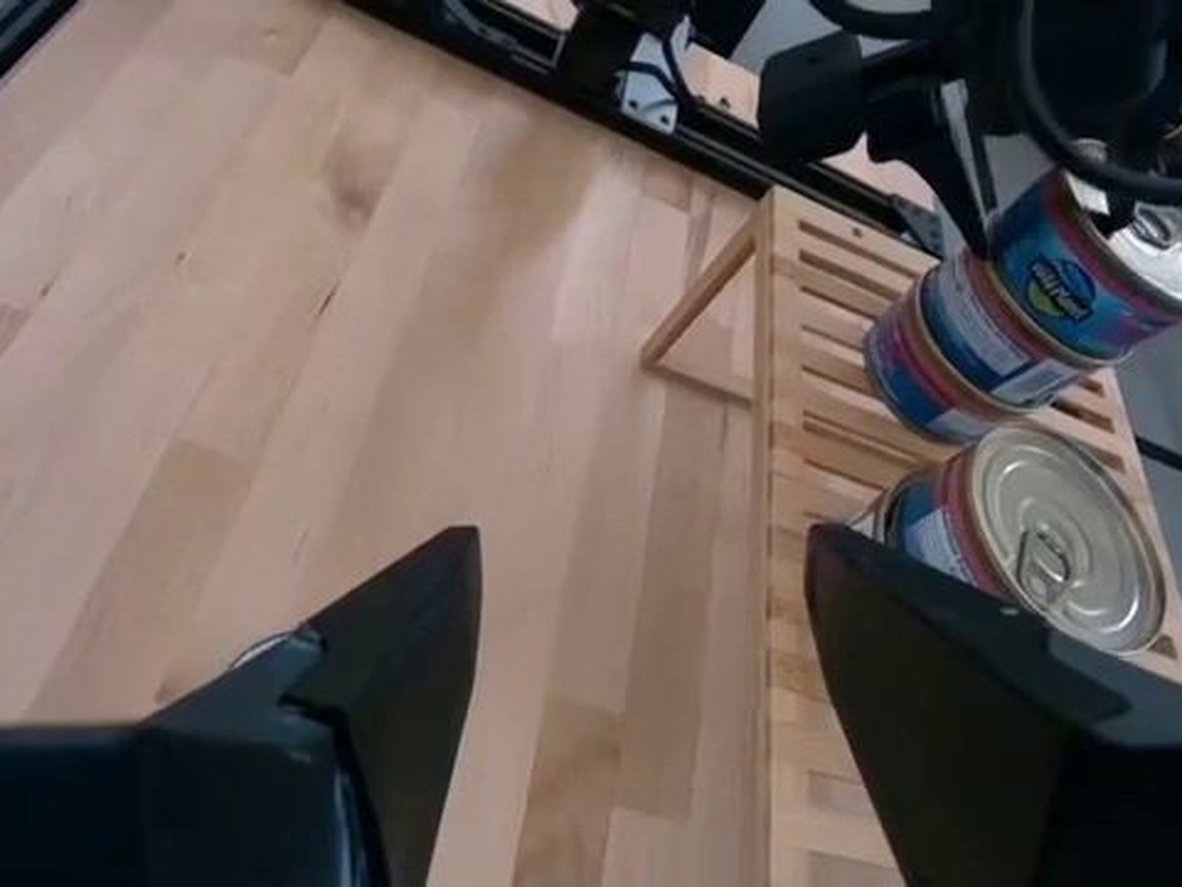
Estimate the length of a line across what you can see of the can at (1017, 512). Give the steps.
Physical size ≈ 9.7 cm
Opposite edges: (932, 470), (1164, 584)
Apparent size = √((1164 − 932)² + (584 − 470)²) = 258 px
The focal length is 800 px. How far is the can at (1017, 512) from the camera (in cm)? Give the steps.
Distance = focal length × physical size / apparent size = 800 × 9.7 / 258 = 30.1 cm
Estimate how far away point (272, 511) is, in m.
0.435
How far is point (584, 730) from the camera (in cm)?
44.4
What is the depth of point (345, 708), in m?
0.063
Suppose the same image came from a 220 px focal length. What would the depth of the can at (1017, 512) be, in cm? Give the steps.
Distance = focal length × physical size / apparent size = 220 × 9.7 / 258 = 8.3 cm
